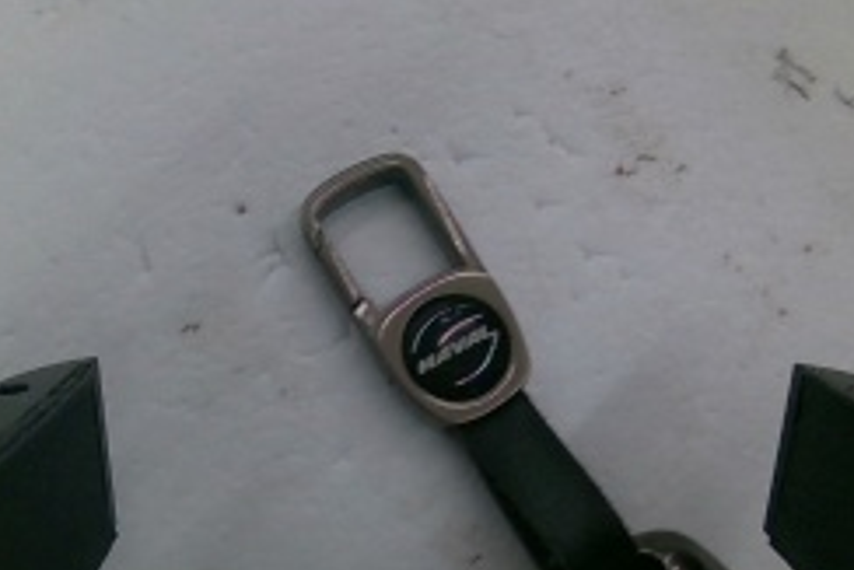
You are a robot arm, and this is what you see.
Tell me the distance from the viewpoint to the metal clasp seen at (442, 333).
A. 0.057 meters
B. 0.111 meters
B
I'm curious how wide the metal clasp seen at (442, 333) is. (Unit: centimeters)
2.1 centimeters
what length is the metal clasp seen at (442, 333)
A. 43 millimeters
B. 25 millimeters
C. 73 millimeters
A
